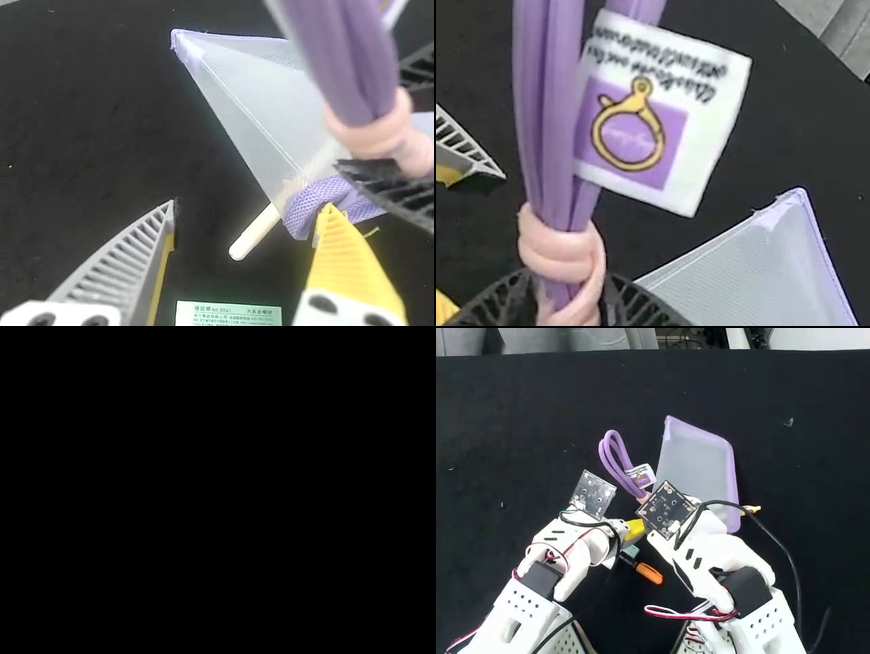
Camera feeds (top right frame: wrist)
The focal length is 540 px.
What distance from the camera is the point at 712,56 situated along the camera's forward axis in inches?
3.70

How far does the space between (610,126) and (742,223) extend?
241mm

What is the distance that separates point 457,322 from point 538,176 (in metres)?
0.032

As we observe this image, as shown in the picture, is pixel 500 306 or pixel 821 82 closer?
pixel 500 306

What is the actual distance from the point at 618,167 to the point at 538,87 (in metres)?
0.021

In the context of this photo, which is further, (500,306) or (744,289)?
(744,289)

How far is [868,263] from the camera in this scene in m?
0.350

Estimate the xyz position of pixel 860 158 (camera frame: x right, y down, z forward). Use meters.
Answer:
(0.144, -0.002, 0.394)

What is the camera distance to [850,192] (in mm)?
374

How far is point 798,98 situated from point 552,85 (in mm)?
331

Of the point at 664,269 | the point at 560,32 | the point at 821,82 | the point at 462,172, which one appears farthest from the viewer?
the point at 821,82

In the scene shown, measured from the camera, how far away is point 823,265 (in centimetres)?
33.5

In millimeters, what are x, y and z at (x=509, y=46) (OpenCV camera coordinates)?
(-86, -70, 322)

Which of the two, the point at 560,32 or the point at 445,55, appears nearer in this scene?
the point at 560,32

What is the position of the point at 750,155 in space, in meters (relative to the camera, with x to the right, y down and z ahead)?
(0.062, -0.005, 0.356)

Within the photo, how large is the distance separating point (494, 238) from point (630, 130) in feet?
0.606

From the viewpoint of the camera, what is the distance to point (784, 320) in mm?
304

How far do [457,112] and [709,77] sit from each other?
22.4 centimetres

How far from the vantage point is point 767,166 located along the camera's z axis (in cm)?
35.7

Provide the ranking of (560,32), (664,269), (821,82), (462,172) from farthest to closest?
(821,82) → (664,269) → (462,172) → (560,32)

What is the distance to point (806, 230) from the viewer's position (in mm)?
343

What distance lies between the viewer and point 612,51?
9.5 cm

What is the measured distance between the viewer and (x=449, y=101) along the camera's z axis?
0.945ft
